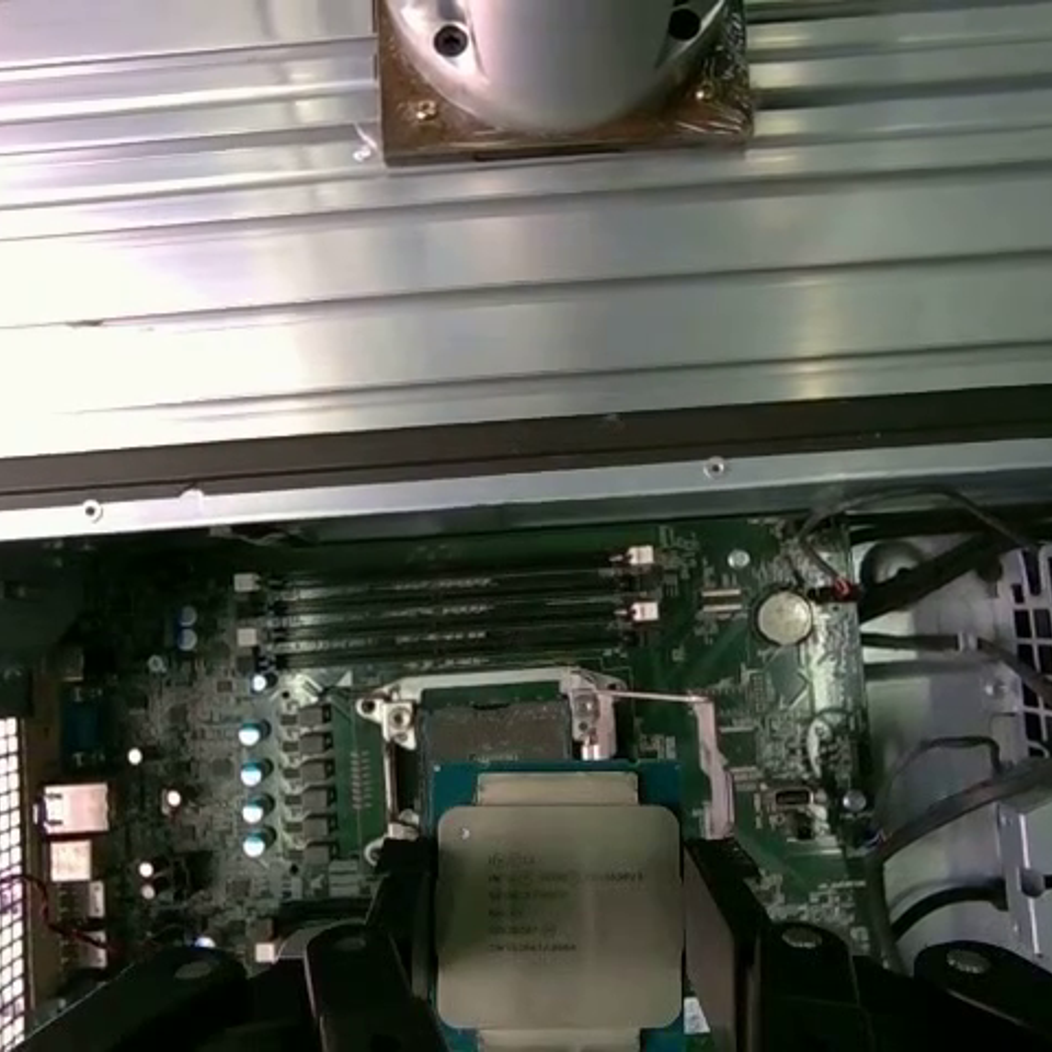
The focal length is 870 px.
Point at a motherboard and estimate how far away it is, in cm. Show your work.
Pixel: (270, 702)
Endpoints: (65, 750), (867, 733)
Apparent size = sqrt((867 - 65)^2 + (750 - 733)^2) = 802 px
True size ≈ 30.3 cm
Distance = focal length * true size / apparent size = 870 * 30.3 / 802 = 32.9 cm
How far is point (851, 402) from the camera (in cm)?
19.0
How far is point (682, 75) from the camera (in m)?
0.358
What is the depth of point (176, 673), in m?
0.336
